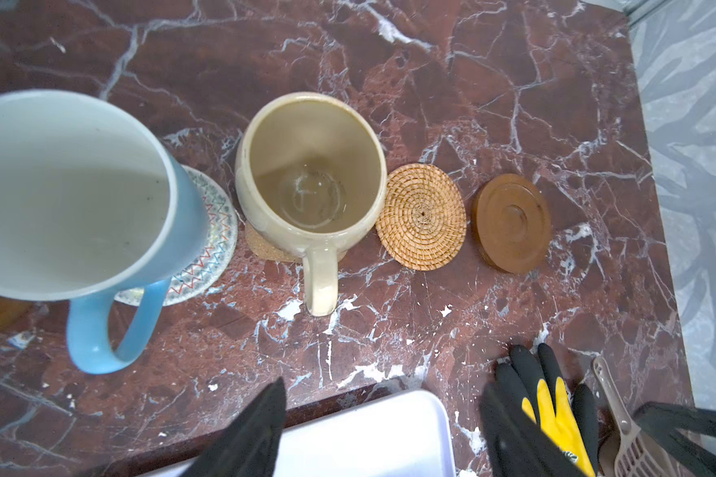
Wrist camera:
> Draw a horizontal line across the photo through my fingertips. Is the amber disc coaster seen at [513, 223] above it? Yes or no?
Yes
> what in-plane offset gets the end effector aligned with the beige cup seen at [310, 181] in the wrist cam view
2.5 in to the left, 0.9 in up
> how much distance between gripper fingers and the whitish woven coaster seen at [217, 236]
Around 7.7 in
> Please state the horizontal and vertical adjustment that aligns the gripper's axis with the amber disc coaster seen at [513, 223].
6.3 in to the right, 1.5 in down
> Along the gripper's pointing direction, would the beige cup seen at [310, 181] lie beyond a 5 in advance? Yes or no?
Yes
